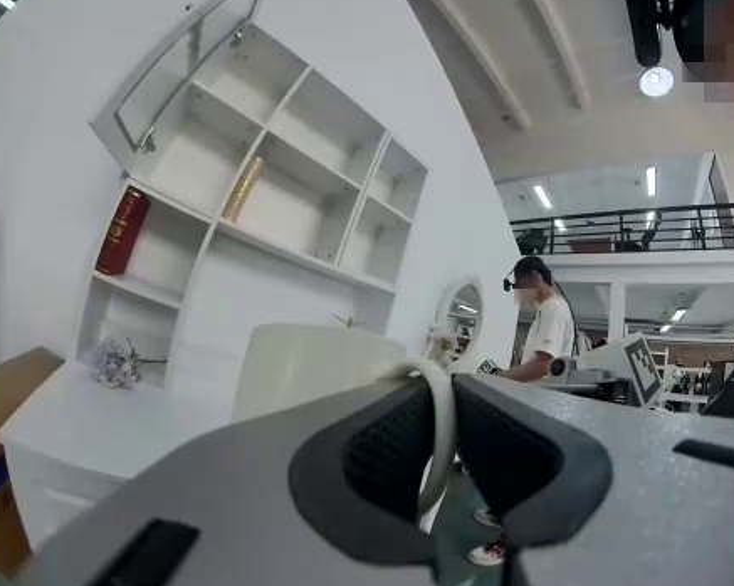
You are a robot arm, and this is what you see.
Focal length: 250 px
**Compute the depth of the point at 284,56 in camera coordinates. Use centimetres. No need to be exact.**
~69 centimetres

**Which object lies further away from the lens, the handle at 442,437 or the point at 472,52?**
The point at 472,52

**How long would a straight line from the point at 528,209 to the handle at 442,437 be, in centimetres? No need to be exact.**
~620 centimetres

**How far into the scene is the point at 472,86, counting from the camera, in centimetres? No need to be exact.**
~353 centimetres

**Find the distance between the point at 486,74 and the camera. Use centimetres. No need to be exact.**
~317 centimetres

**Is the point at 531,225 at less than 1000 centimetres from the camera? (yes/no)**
Yes

